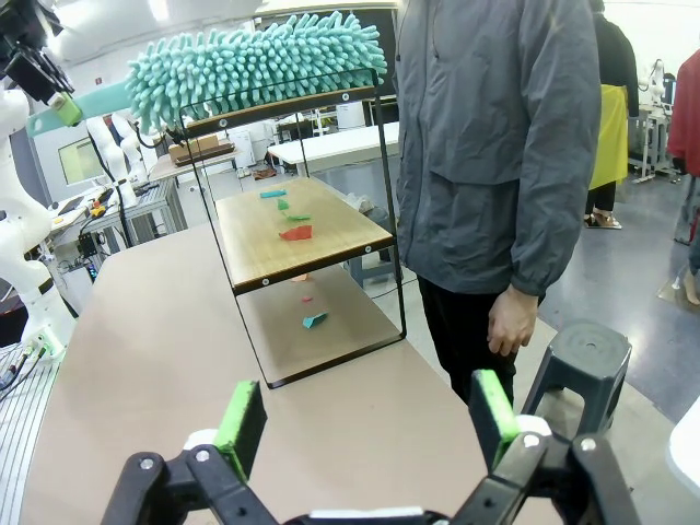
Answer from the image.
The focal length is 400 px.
| range to the grey jacket near (492, 143) | 0.54 m |
| deeper of pixel (657, 241) and pixel (62, 53) | pixel (62, 53) |
| farther one between pixel (175, 213) and pixel (359, 178) | pixel (359, 178) |
| pixel (258, 151) farther than pixel (497, 426) by | 6.01 m |
| pixel (650, 57) z distance from camera | 3.06 m |
| the grey jacket near (492, 143) → pixel (650, 57) length | 4.68 m |
| Euclidean pixel (175, 213)–pixel (258, 151) | 3.77 m |
